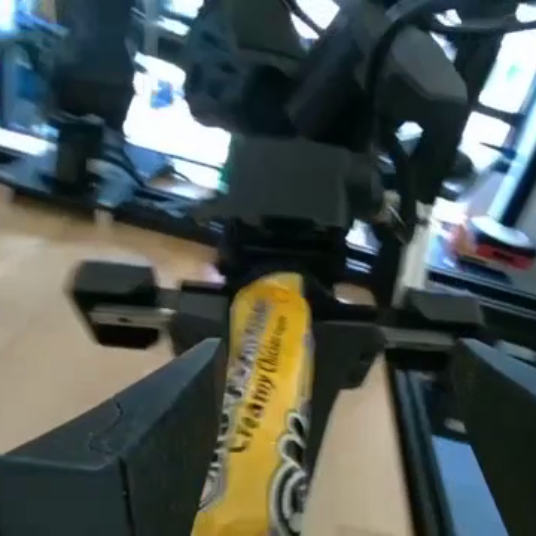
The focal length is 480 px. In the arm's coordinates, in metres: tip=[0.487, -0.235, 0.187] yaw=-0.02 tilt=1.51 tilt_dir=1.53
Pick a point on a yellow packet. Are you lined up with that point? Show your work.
Yellow packet: pixel (256, 478)
Where the gripper would land if it went straight down: (275, 506)
Error right in the image ~ -0.006 m
Error up in the image ~ 0.007 m
Image right, in the arm's axes = (cos(yaw), sin(yaw)) = (cos(-0.02), sin(-0.02)) = (1.000, -0.020)
Image up, in the arm's axes = (-sin(yaw), cos(yaw)) = (0.020, 1.000)
Move = error right * image right + error up * image up = -0.006 * (1.000, -0.020) + 0.007 * (0.020, 1.000) = (-0.006, 0.007) m
New position = tip + move = (0.487, -0.235) + (-0.006, 0.007) = (0.481, -0.228) m
Distance to move = sqrt((-0.006)**2 + 0.007**2) = 0.009 m
Lined up (within 0.02 m)? 0.009 < 0.02, so yes
